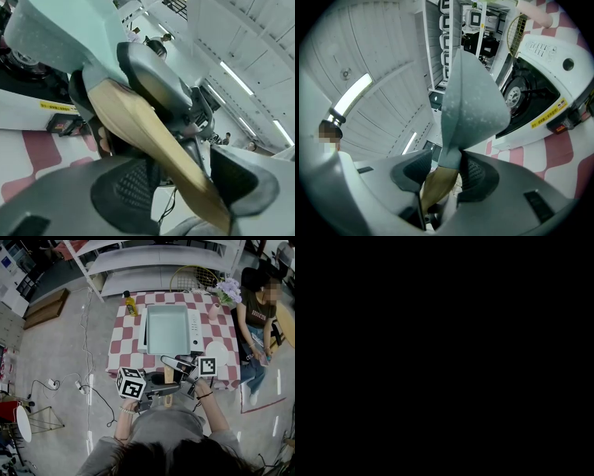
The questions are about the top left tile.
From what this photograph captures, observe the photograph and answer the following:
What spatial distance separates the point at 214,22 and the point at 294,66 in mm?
2030

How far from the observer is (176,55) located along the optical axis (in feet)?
13.519

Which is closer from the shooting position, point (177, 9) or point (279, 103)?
point (279, 103)

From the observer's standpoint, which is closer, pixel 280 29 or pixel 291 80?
pixel 280 29

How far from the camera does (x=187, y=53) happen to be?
3934mm

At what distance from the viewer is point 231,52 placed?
2.154 m

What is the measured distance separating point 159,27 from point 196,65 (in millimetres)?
2329

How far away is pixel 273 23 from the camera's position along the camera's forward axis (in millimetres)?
680

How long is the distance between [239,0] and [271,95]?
8.068 feet

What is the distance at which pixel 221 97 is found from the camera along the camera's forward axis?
12.952 ft

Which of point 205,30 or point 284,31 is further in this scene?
point 205,30

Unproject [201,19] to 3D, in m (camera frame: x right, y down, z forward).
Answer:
(1.258, -2.573, 2.131)

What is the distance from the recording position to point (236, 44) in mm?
1754

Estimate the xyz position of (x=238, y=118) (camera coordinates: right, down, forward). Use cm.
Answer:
(359.8, 19.9, 384.3)

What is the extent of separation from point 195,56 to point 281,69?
3209mm

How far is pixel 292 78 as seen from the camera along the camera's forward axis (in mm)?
986

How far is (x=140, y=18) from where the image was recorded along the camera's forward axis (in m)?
4.291

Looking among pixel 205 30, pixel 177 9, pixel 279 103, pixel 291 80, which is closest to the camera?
pixel 291 80

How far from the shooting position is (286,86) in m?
1.227

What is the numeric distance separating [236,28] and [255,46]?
552mm

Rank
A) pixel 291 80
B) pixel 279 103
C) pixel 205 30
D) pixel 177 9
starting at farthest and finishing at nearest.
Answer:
pixel 177 9 → pixel 205 30 → pixel 279 103 → pixel 291 80

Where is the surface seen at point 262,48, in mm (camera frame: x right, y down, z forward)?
(2068, -1230, 1209)

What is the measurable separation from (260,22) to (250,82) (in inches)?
75.70
